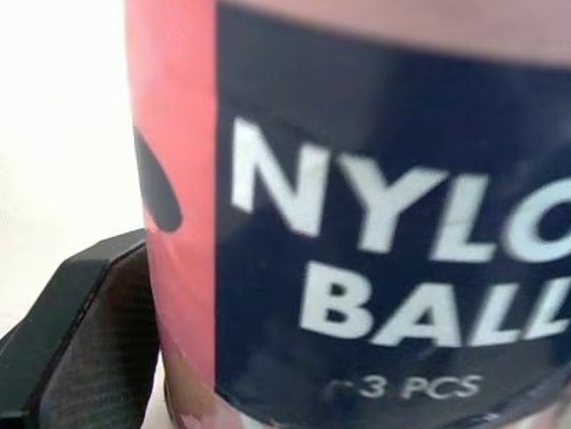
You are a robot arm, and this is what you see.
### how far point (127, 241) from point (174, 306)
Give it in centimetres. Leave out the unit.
2.0

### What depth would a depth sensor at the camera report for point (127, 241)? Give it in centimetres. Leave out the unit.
7.7

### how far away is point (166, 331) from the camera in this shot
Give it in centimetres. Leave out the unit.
6.6

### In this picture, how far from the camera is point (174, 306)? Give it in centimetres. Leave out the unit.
6.0

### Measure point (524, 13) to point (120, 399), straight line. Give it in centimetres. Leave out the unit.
6.5

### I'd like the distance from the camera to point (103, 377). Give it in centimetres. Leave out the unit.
6.9

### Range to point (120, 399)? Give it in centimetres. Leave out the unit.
7.3

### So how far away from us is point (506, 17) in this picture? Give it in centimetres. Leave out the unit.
4.1

